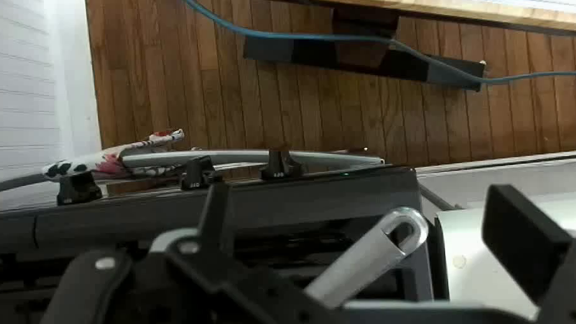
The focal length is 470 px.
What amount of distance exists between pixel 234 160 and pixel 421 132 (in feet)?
2.975

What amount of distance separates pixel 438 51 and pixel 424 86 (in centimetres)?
10.8

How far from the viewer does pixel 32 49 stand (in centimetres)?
121.9

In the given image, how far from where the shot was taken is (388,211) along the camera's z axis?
16.61 inches

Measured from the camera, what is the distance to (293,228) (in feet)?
1.472

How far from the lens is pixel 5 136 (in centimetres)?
108.1

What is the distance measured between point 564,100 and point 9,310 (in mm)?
1367

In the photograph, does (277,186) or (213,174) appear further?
(213,174)

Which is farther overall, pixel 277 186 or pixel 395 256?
pixel 277 186

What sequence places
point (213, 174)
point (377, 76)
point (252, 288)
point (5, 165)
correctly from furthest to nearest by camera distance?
point (377, 76)
point (5, 165)
point (213, 174)
point (252, 288)

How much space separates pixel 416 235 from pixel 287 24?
116.9 centimetres

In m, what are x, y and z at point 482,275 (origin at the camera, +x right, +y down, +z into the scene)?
(0.180, 0.105, 0.444)

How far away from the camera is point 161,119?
4.744ft

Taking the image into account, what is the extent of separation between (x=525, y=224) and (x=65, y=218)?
429 mm

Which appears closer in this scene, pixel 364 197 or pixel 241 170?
pixel 364 197

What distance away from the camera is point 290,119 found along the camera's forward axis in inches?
54.89

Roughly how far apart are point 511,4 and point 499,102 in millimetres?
843

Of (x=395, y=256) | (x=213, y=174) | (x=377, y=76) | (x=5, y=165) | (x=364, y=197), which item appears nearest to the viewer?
(x=395, y=256)

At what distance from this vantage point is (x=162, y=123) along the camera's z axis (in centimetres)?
144.6

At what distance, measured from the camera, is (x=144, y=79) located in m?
1.450

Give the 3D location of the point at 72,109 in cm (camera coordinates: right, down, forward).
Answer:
(-64.2, -15.8, 137.0)

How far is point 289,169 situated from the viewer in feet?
1.688

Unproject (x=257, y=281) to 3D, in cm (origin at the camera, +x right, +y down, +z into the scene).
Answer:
(-0.6, 2.4, 9.6)
